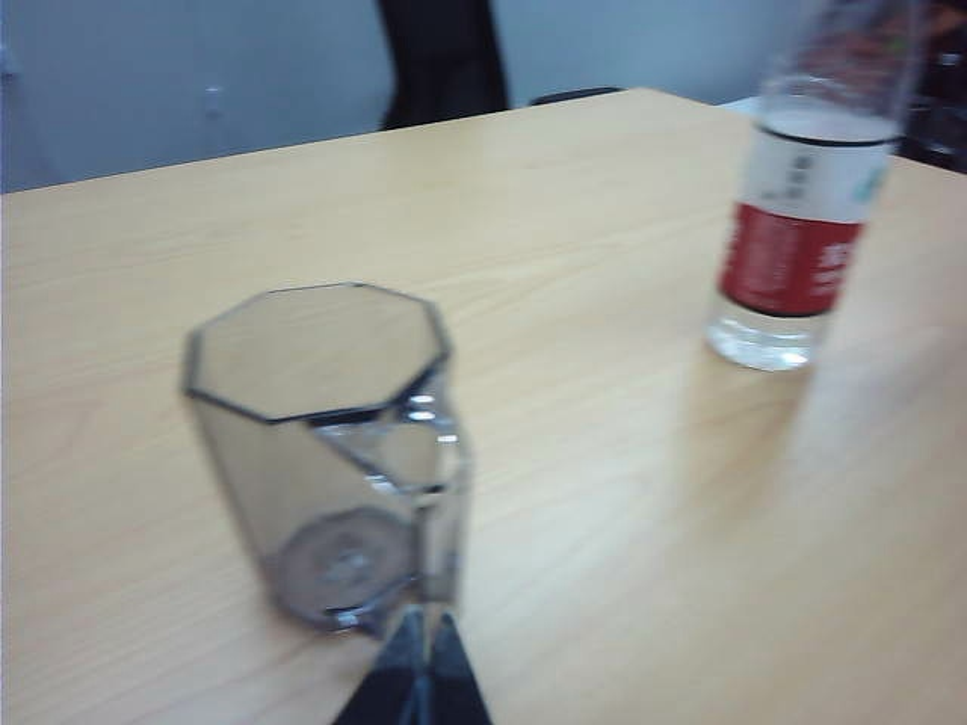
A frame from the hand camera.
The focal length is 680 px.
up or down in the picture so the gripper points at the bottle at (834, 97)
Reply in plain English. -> It has to go up to point at the bottle at (834, 97).
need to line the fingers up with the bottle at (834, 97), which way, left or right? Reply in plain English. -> Going by the photo, right.
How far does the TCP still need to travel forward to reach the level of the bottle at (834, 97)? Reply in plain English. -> Approx. 0.257 m.
